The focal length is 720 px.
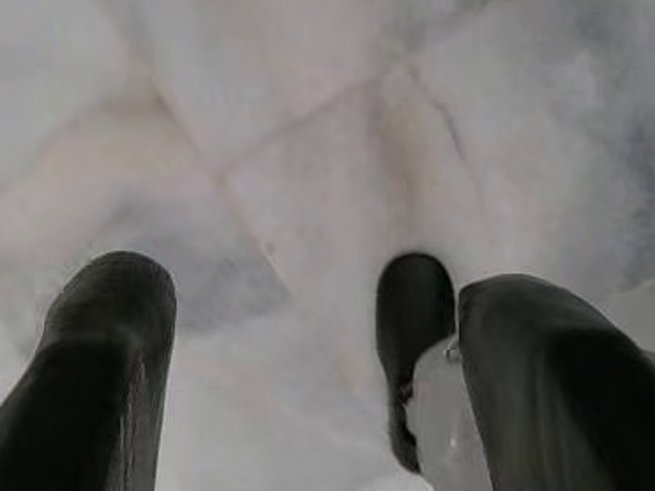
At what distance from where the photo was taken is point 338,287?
0.655m

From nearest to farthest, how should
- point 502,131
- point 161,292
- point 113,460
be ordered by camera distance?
point 113,460 < point 161,292 < point 502,131

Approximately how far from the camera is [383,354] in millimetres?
641

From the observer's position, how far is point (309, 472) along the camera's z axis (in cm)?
65.4

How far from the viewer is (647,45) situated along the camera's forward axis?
0.654 meters

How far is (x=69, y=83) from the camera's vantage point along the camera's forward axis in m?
0.658

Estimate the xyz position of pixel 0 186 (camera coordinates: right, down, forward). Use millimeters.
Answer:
(-311, -56, 659)

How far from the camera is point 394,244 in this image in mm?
652

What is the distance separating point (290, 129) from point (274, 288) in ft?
0.478

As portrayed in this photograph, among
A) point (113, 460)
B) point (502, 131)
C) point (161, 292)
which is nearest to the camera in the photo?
point (113, 460)

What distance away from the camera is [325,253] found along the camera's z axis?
0.655m

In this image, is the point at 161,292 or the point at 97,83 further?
the point at 97,83

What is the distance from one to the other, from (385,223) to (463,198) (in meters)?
0.072

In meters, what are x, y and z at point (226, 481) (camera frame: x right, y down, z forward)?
(-0.094, 0.220, 0.655)

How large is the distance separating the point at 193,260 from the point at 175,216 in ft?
0.145

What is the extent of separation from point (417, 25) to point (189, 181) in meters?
0.248

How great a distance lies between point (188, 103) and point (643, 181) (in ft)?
1.351

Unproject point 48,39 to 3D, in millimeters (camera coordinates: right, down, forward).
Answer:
(-262, -193, 658)

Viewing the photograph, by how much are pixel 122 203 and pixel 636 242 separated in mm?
464

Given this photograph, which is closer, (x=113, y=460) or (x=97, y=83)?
(x=113, y=460)

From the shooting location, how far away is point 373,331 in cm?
65.4

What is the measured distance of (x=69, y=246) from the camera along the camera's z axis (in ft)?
2.164

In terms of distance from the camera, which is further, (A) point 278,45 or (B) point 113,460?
(A) point 278,45
